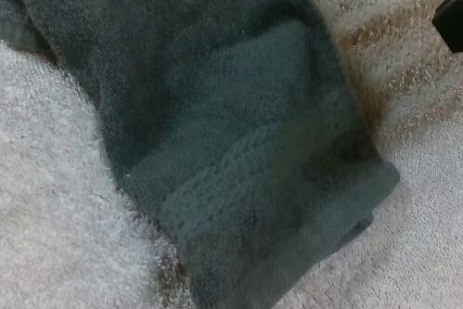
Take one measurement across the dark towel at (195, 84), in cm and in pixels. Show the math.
True size ≈ 14.3 cm
Opposite edges: (106, 145), (313, 5)
Size in pixels = √((313 - 106)² + (145 - 5)²) = 250 px
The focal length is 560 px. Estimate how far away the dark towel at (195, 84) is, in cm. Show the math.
Depth = focal length · true size / size in pixels = 560 · 14.3 / 250 = 32.0 cm
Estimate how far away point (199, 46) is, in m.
0.306
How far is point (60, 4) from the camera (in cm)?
28.2
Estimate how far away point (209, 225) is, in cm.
26.0
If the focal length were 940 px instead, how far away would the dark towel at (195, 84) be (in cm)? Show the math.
Depth = focal length · true size / size in pixels = 940 · 14.3 / 250 = 53.8 cm
